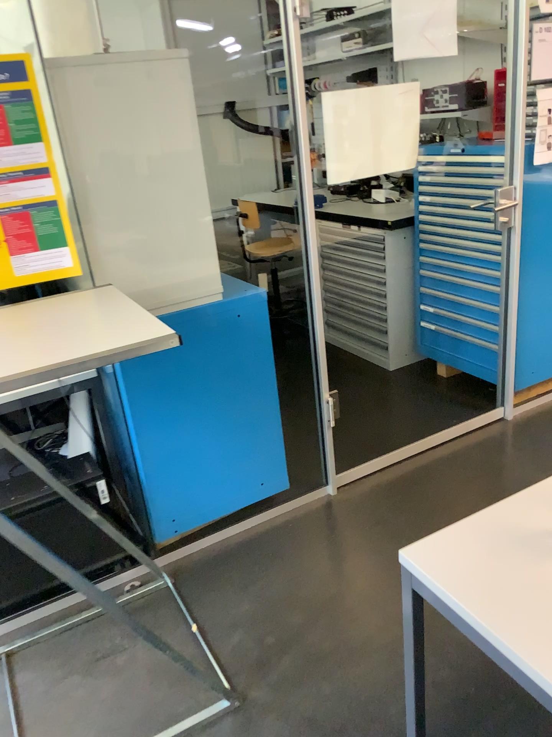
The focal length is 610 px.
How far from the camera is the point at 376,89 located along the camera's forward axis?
2148 millimetres

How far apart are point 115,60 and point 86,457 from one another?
1521 mm

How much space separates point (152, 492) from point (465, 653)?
1158mm

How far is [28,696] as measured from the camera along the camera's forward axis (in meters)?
1.79

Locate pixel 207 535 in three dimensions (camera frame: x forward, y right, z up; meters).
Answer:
(2.37, -0.26, -0.68)

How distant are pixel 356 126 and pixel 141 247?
2.89 ft

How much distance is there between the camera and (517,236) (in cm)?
266

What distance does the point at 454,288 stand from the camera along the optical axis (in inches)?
127

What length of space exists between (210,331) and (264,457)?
60 cm

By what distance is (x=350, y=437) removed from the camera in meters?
2.96

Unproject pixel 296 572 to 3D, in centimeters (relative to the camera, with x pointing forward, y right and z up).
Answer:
(215, 8, -75)

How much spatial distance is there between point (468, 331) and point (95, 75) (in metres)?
2.20

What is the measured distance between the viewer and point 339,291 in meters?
3.86

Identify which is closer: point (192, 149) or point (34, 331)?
point (34, 331)

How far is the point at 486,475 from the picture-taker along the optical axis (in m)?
2.56

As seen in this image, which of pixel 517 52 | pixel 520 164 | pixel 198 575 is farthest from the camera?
pixel 520 164

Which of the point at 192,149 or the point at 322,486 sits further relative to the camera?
the point at 322,486

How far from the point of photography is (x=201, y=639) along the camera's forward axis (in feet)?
6.26

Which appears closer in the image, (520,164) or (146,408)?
(146,408)

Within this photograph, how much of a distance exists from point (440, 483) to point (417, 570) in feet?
5.00

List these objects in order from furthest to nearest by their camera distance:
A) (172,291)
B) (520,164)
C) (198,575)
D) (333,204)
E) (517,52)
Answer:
1. (333,204)
2. (520,164)
3. (517,52)
4. (198,575)
5. (172,291)

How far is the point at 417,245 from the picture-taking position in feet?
11.4

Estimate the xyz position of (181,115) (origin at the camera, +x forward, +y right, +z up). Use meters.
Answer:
(1.88, -0.29, 0.76)
